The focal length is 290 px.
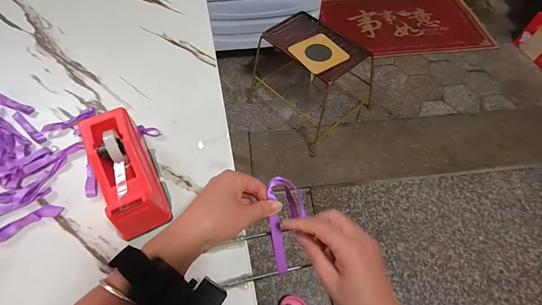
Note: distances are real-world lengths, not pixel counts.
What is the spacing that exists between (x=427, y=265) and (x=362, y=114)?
0.696 m

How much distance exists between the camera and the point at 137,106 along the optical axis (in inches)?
18.33

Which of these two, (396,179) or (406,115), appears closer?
(396,179)

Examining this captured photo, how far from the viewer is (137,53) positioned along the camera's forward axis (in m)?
0.533

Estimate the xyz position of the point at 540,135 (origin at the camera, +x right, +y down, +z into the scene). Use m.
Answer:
(1.284, -0.081, 1.392)

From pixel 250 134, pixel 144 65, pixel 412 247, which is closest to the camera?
pixel 144 65

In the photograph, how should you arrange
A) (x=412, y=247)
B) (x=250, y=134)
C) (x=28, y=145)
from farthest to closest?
1. (x=250, y=134)
2. (x=412, y=247)
3. (x=28, y=145)

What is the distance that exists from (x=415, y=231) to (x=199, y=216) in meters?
1.060

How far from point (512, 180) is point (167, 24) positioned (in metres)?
1.448

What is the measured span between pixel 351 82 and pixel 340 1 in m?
0.797

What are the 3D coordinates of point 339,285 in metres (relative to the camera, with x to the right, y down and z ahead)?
(0.065, 0.126, 0.275)

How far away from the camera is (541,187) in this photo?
1.234 metres

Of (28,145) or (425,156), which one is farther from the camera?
(425,156)

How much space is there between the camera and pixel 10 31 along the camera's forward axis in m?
0.557

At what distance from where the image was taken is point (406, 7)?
1.894 metres

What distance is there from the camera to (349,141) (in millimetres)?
1314

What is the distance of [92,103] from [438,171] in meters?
1.275

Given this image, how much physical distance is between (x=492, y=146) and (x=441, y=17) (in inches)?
38.92

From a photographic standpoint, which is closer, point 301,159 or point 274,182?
point 274,182

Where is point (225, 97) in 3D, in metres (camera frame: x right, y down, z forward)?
(-0.228, -0.277, 1.478)

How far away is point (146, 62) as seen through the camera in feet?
1.708

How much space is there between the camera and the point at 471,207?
1.165 m

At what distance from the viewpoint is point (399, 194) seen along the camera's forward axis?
1.189 m
